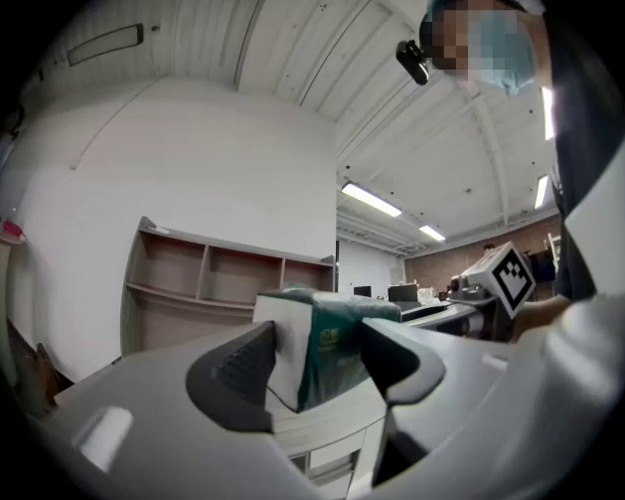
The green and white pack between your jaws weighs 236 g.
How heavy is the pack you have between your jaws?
The pack weighs 236 g.
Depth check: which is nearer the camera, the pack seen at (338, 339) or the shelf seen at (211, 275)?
the pack
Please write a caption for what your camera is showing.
A gripper closes around a green and white pack in front of a shelving unit in an indoor workspace.
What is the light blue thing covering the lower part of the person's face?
It is a face mask.
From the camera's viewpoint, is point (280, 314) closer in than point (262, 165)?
yes
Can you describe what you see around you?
My gripper's jaws are around a dark green and white pack, with a wooden shelving unit against a white wall behind it. On the right, a person in a face mask stands near a white block with a black-and-white square marker. The room has a white ceiling with long lights, and there is more equipment in the background.
